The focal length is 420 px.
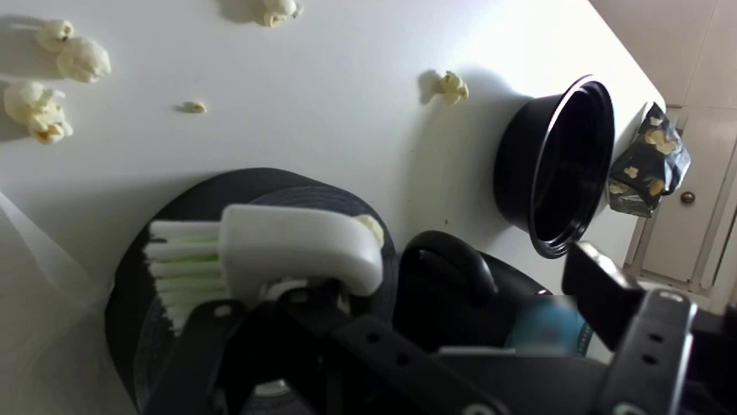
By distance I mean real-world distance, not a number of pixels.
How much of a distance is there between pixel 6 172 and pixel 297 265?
0.423 ft

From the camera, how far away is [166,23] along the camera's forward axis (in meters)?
0.187

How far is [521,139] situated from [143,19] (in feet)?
0.998

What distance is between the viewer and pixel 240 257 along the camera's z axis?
119mm

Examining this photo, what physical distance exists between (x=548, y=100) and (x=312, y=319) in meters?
0.355

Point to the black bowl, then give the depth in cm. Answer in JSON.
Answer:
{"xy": [515, 167], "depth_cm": 37.8}

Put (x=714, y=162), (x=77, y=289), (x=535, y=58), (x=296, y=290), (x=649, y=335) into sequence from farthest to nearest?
1. (x=714, y=162)
2. (x=535, y=58)
3. (x=77, y=289)
4. (x=296, y=290)
5. (x=649, y=335)

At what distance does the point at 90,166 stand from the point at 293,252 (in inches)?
4.68

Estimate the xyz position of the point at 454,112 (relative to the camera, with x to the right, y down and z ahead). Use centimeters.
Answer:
(6.6, -7.9, 34.0)

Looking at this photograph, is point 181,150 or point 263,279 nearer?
point 263,279

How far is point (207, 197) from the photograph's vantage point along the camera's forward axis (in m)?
0.202

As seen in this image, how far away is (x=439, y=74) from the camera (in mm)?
318

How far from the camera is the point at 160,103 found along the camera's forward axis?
0.193m

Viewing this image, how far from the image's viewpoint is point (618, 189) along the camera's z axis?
62.2cm

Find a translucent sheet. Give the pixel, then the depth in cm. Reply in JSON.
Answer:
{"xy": [46, 323], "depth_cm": 18.1}

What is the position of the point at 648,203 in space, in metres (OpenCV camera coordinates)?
(0.399, -0.010, 0.609)

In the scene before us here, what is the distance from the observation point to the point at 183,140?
0.670 ft

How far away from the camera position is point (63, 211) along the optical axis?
0.584 ft

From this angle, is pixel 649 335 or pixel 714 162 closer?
pixel 649 335
